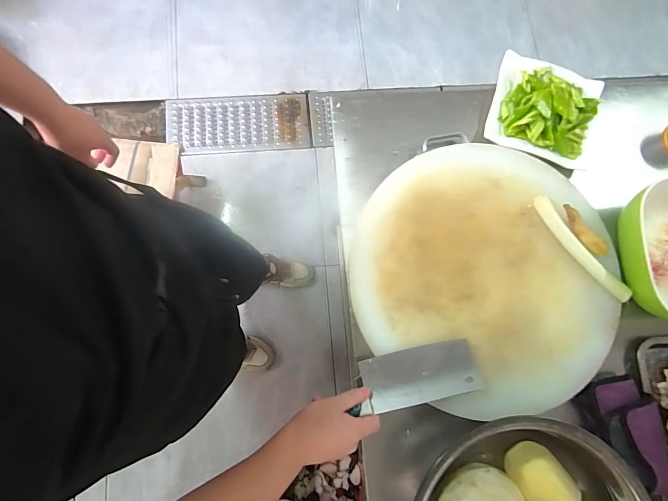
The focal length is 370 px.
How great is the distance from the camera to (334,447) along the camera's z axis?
0.485 metres

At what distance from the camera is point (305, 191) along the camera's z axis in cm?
152.7

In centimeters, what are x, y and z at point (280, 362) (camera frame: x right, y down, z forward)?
(-19.9, 42.0, 139.0)

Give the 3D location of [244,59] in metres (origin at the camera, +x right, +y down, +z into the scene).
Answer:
(-0.391, -0.838, 1.619)

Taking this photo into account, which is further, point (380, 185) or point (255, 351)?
point (255, 351)

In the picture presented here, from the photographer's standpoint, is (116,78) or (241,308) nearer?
(241,308)

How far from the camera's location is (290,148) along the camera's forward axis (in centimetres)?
155.9

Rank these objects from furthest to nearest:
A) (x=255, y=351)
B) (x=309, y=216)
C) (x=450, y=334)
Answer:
(x=309, y=216) → (x=255, y=351) → (x=450, y=334)

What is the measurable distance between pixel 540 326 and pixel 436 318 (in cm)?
17.5

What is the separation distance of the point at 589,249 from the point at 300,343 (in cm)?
101.1

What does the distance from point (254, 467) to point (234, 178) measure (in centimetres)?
126.9

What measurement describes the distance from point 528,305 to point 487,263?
0.095 m

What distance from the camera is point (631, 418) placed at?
1.955ft

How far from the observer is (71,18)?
1.694 metres

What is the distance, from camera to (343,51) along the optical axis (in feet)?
5.334

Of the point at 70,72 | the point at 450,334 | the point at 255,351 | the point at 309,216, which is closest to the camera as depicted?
the point at 450,334

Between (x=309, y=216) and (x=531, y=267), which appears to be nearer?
(x=531, y=267)

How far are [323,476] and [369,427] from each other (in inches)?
32.07

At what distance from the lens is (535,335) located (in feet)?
2.007

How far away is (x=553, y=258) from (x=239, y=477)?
0.586 meters

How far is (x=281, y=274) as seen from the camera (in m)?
1.345

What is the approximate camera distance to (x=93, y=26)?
169.4 cm

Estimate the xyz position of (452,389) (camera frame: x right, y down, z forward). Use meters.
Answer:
(0.179, 0.209, 0.557)
